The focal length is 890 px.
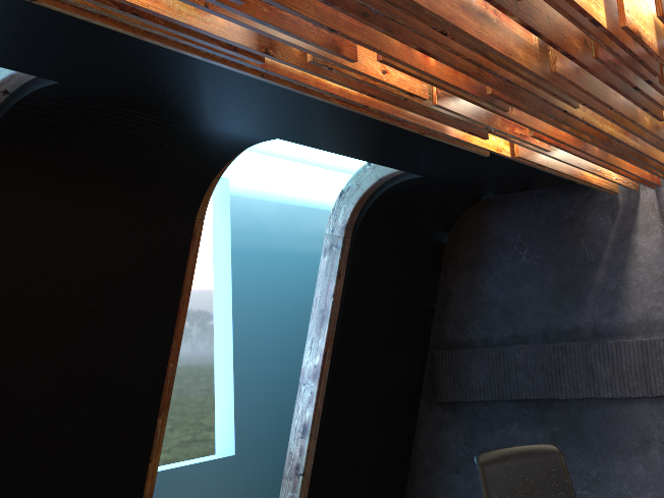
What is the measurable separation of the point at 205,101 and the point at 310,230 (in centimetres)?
432

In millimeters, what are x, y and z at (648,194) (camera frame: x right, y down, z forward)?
(2601, -441, 7191)

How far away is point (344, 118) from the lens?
15.7 feet

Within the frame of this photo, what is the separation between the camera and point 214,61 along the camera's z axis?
3.35 m

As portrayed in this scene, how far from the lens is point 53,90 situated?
13.2 feet

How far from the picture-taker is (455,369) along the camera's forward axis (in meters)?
8.09

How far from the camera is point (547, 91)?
13.0 feet

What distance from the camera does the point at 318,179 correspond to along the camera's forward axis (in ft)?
28.8

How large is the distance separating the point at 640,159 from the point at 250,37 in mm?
3456

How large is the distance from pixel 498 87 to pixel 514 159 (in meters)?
1.78

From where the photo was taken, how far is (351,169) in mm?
9009

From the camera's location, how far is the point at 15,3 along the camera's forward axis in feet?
9.90

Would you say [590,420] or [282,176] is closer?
[590,420]

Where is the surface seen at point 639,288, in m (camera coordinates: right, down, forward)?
(2.50, 0.33, 7.21)

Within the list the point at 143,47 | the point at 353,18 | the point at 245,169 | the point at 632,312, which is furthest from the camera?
the point at 245,169

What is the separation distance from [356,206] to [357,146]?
4.64 feet

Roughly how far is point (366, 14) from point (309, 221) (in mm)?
5670

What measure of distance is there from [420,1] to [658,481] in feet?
18.0

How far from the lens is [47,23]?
10.6 feet

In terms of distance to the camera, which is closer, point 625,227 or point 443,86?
point 443,86

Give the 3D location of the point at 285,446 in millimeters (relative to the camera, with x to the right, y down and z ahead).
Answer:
(-383, 1667, 7991)

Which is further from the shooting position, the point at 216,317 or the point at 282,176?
the point at 282,176

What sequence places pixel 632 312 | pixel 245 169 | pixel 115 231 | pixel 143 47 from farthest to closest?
pixel 245 169 > pixel 632 312 > pixel 115 231 > pixel 143 47
